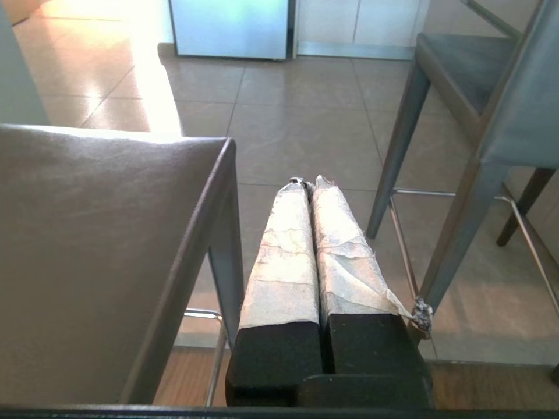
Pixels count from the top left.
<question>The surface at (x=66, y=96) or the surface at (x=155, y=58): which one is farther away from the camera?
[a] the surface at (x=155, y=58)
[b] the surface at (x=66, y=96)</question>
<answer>[a]</answer>
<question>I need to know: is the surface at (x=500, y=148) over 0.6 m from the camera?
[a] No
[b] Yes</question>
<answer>[a]</answer>
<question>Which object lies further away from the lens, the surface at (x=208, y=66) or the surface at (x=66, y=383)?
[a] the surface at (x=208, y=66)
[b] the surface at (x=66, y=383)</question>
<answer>[a]</answer>
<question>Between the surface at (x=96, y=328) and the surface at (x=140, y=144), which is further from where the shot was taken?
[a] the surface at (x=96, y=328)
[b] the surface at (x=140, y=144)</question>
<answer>[b]</answer>
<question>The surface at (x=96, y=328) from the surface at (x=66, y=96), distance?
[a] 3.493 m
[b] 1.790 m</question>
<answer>[b]</answer>
